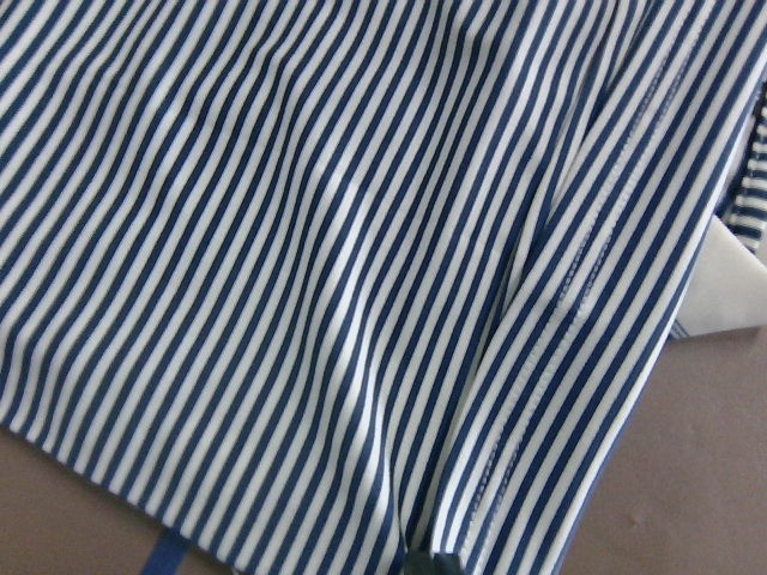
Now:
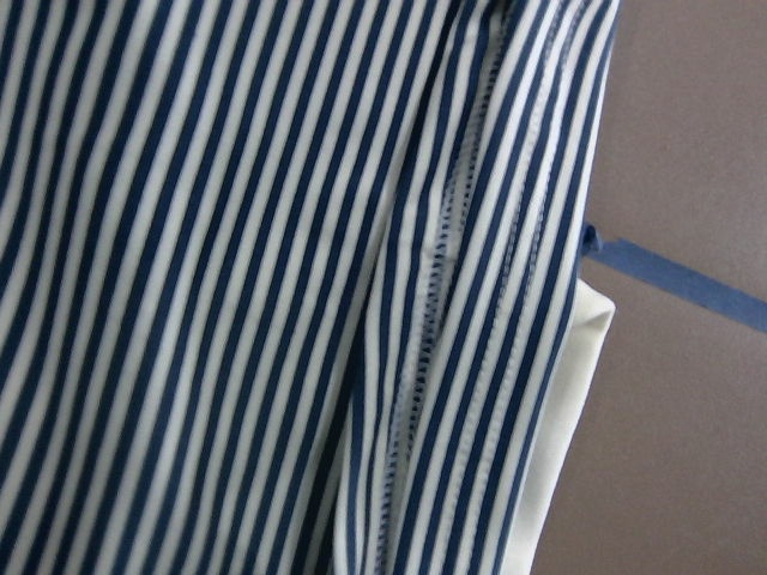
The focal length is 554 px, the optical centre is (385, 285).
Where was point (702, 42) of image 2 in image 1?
out of view
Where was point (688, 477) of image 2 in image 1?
out of view
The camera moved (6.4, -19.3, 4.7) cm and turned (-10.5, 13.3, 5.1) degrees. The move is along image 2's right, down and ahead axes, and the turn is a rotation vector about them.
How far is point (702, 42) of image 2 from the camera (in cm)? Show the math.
Same point in image 1: out of view, so can't triangulate
Estimated depth ≈ 17.8 cm
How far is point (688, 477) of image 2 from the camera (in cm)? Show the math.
Same point in image 1: out of view, so can't triangulate
Estimated depth ≈ 18.3 cm
